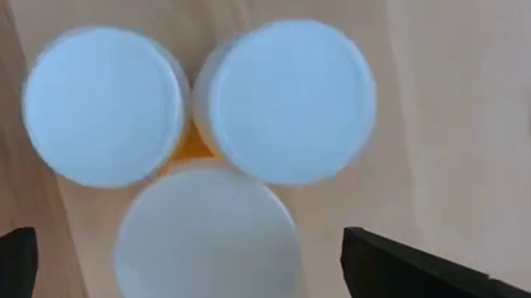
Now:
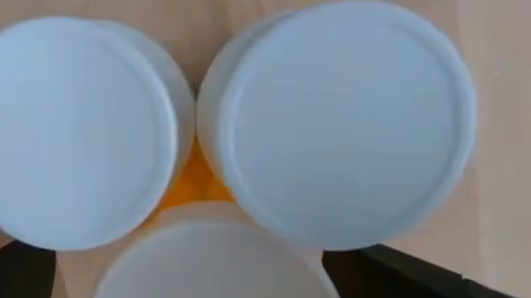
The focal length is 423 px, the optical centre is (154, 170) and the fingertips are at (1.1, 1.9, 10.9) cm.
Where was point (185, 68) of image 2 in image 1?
[185, 68]
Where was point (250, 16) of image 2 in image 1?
[230, 26]
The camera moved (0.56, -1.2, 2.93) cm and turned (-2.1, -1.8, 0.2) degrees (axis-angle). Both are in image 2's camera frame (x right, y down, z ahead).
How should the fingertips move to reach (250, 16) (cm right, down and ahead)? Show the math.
Same point in image 1: (230, 26)
Lens distortion: small
Without the rotation = (230, 26) rotated by (2.1, 1.8, -0.2) degrees = (244, 7)
Parallax in y = 7 - 16 = -9 px, too small to triangulate
Depth: about 12.2 cm
Right of the camera = (x - centre x) * depth / focal length = (250 - 154) * 12.2 / 423 = 2.8 cm
Down from the camera = (y - centre y) * depth / focal length = (16 - 170) * 12.2 / 423 = -4.4 cm
Offset = (right, down, depth) - fingertips = (2.8, -4.4, 12.2) - (1.1, 1.9, 10.9) = (1.7, -6.3, 1.3) cm
Between the fingers? no
